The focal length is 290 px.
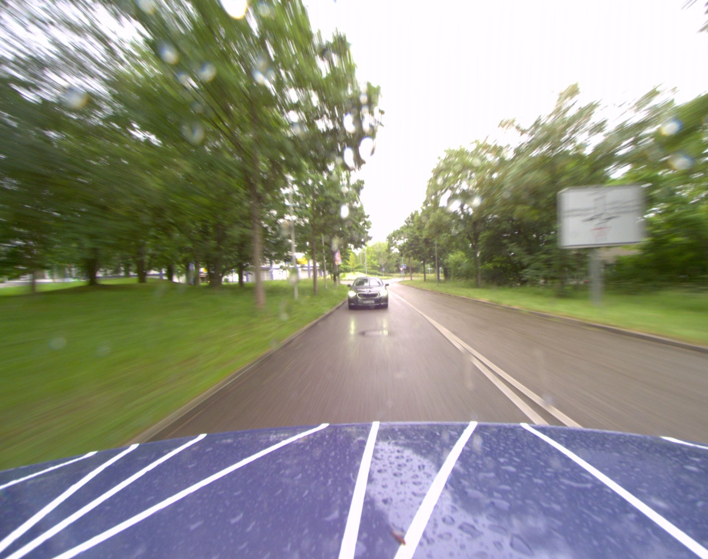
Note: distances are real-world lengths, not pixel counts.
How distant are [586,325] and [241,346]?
29.3ft

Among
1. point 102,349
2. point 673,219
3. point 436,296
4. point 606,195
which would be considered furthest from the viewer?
point 436,296

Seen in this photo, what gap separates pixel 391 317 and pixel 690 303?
9.90 meters

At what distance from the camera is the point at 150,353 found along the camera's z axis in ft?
19.6

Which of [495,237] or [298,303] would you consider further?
[495,237]

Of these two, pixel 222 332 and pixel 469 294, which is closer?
pixel 222 332

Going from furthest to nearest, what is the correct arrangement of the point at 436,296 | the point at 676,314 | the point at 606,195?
the point at 436,296 → the point at 606,195 → the point at 676,314

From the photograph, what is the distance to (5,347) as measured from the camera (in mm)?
5435

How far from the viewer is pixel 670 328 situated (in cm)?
561

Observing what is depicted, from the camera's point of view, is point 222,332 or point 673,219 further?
point 673,219

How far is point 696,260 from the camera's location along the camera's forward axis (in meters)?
16.4

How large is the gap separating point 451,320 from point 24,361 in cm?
988

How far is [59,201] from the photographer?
394 inches

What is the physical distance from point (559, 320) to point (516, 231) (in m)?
23.8

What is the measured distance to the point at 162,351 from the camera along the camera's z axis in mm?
6113

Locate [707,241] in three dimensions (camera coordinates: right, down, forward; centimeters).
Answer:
(1850, -199, 1358)

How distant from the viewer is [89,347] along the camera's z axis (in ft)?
20.4

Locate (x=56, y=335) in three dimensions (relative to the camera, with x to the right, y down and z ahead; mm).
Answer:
(-5743, 1082, 6127)

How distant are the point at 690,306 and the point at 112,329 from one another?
1662 centimetres

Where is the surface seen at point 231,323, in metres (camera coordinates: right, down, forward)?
(-3.55, 1.29, 8.85)

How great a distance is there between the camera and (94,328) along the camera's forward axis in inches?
297

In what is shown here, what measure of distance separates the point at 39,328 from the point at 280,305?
7.55 metres

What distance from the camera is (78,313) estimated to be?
27.9 feet
